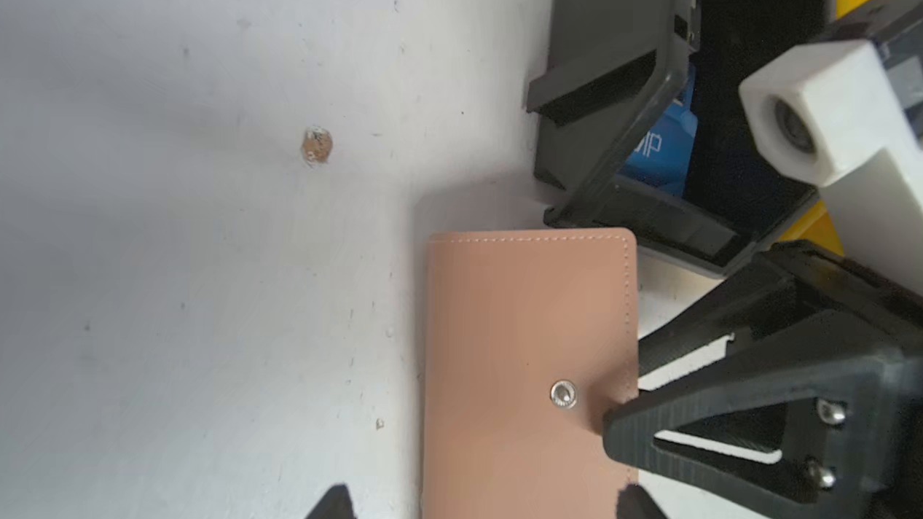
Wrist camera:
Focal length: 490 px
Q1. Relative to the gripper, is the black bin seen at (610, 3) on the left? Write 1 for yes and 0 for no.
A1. 0

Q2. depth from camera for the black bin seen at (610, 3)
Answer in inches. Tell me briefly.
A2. 7.6 inches.

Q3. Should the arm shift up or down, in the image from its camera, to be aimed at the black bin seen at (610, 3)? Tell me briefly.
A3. Up, in its own frame.

